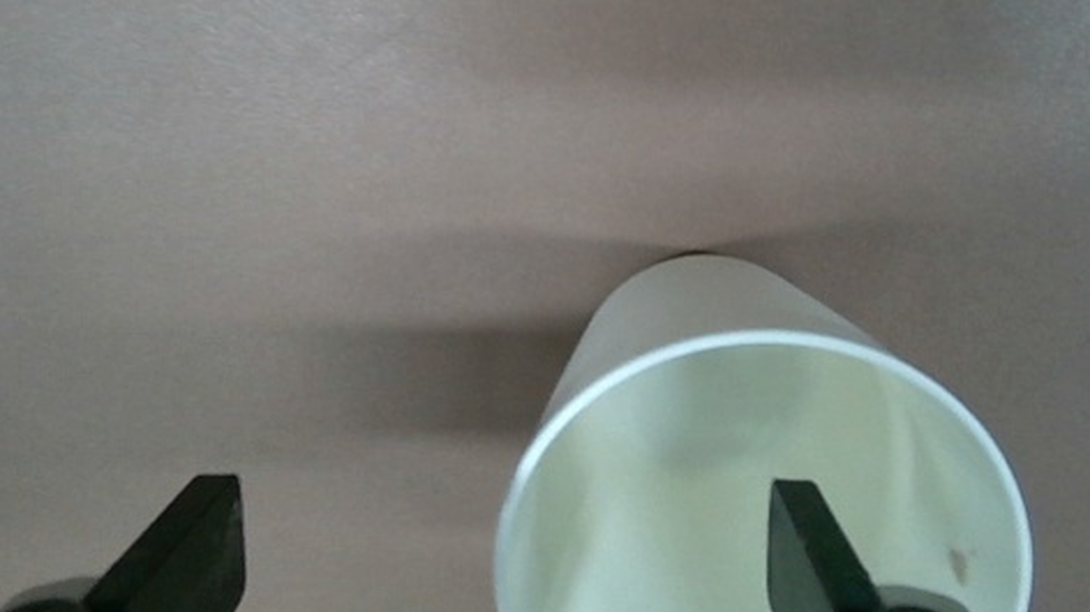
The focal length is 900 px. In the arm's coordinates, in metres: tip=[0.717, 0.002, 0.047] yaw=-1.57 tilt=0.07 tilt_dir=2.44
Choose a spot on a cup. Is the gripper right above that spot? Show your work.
Cup: at (710, 386)
Going straight down, the gripper lands at: (528, 419)
Offset right in the picture: about 0.043 m
Offset up in the picture: about 0.010 m
Picture right, in the arm's axes = (cos(yaw), sin(yaw)) = (cos(-1.57), sin(-1.57)) = (0.001, -1.000)
Picture up, in the arm's axes = (-sin(yaw), cos(yaw)) = (1.000, 0.001)
Move = offset right * picture right + offset up * picture up = 0.043 * (0.001, -1.000) + 0.010 * (1.000, 0.001) = (0.010, -0.043) m
New position = tip + move = (0.717, 0.002) + (0.010, -0.043) = (0.727, -0.041) m
Length of the move = sqrt(0.010^2 + (-0.043)^2) = 0.044 m
Lined up (within 0.02 m)? 0.044 >= 0.02, so no
